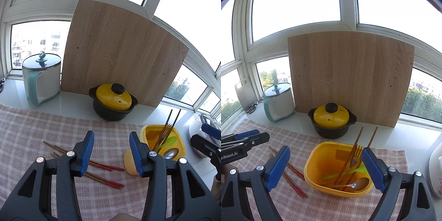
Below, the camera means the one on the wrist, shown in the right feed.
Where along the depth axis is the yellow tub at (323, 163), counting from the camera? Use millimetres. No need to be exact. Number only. 270
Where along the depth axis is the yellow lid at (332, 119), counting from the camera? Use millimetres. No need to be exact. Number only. 383
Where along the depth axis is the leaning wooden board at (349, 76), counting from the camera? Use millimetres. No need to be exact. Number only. 415
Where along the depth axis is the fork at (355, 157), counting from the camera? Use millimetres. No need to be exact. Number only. 228
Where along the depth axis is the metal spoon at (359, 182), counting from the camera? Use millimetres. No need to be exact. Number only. 186
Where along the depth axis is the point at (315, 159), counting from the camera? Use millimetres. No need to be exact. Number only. 228
